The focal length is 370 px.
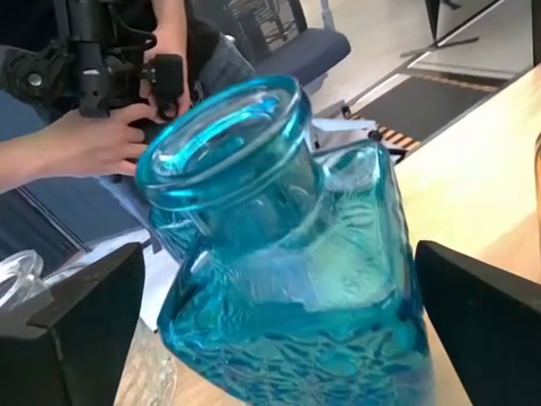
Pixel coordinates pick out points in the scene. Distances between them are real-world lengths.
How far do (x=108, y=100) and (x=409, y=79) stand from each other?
80.51 inches

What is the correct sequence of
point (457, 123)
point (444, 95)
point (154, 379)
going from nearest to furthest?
point (154, 379) < point (457, 123) < point (444, 95)

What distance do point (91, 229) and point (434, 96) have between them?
2044 millimetres

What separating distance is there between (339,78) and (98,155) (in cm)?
226.9

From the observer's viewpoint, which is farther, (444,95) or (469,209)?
(444,95)

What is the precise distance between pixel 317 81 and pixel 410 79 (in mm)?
718

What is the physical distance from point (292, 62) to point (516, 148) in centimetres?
154.1

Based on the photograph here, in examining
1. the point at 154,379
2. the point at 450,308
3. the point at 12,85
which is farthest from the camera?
the point at 12,85

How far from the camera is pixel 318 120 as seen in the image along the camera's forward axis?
190.0cm

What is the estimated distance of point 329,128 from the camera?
181.3 cm

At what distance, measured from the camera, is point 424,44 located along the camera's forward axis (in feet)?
7.55

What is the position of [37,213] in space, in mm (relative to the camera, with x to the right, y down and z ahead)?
(-1381, 63, 2072)

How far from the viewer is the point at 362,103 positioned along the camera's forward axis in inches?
81.74

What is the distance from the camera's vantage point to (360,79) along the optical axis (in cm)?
229.0

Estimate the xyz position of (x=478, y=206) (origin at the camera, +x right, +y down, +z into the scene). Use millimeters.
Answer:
(110, 2, 200)

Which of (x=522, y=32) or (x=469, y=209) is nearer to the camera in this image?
(x=469, y=209)

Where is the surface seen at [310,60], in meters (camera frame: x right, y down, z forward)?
(0.168, -0.609, 1.568)

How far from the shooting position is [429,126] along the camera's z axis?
1652 mm

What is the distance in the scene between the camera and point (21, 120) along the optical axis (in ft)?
5.17

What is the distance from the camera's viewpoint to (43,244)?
2118 millimetres

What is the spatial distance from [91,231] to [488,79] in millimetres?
2282

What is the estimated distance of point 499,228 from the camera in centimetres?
18.5

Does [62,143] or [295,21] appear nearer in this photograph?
[62,143]
